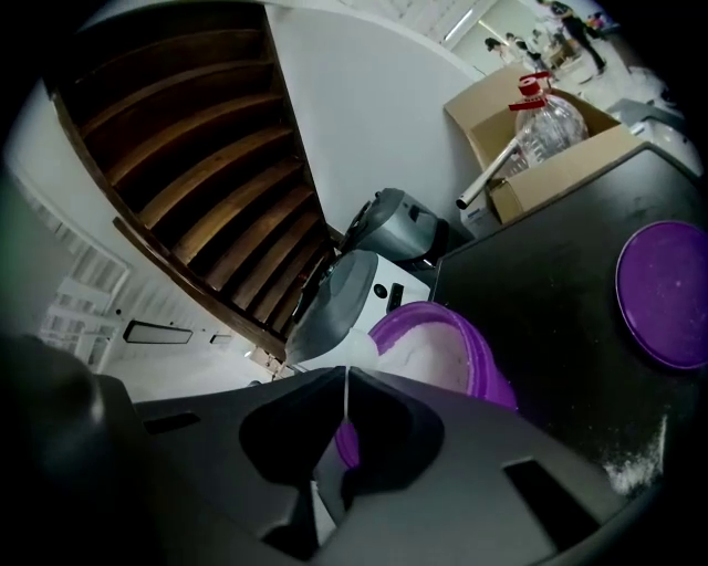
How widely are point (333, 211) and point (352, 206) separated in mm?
223

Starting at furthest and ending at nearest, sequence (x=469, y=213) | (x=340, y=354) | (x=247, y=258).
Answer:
(x=247, y=258), (x=469, y=213), (x=340, y=354)

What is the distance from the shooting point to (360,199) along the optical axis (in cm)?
134.9

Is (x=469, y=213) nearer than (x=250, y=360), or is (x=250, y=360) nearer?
(x=469, y=213)

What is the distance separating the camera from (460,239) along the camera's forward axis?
3.576 ft

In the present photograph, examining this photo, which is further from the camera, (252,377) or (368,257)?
(252,377)

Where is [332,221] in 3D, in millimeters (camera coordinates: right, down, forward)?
(-188, -687, 1674)

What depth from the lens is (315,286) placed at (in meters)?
0.565

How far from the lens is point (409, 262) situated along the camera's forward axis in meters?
0.935

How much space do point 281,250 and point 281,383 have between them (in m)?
1.447

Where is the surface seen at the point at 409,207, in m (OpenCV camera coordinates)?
(0.361, -0.486, 0.924)

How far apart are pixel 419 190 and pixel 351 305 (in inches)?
43.91

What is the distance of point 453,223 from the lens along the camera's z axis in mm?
1153

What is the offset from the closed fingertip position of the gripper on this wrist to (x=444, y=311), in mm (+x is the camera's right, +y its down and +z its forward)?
(86, -33, 22)

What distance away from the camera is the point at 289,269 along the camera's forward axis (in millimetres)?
1560

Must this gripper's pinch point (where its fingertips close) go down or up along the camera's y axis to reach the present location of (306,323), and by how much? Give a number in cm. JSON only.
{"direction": "down", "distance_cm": 5.9}

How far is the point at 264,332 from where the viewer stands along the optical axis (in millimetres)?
1369

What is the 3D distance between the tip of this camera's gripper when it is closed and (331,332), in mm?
350

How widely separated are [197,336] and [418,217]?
388.5 cm

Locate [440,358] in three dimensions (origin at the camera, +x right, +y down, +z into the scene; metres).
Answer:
(0.092, 0.073, 0.150)

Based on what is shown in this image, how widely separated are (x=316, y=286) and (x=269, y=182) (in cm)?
95.7

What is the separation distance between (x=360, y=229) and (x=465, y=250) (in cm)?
65.7

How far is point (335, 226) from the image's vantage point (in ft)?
5.607

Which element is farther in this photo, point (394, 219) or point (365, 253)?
point (394, 219)

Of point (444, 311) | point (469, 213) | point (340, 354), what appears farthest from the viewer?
point (469, 213)

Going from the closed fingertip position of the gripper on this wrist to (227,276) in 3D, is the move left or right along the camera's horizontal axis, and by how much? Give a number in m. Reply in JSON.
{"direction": "left", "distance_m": 0.795}

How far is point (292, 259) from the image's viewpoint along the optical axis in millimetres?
1592
